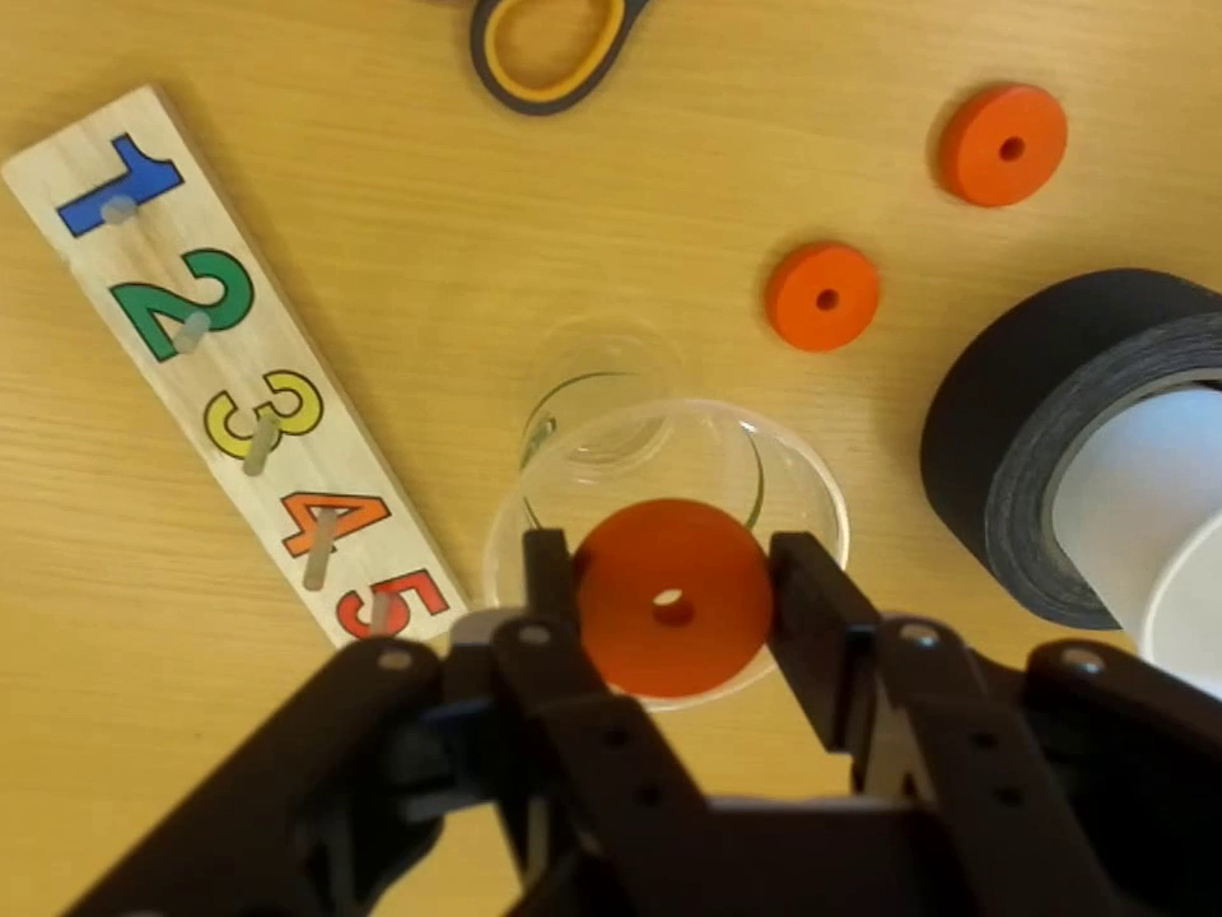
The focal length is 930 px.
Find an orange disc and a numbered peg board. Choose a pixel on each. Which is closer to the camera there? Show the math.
Orange disc: pixel (672, 636), depth ≈ 16.6 cm
Numbered peg board: pixel (232, 368), depth ≈ 30.8 cm
Compare the depths: 16.6 < 30.8
Closer to the camera: orange disc
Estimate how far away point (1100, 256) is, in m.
0.32
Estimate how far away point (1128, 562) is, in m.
0.27
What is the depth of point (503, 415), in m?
0.34
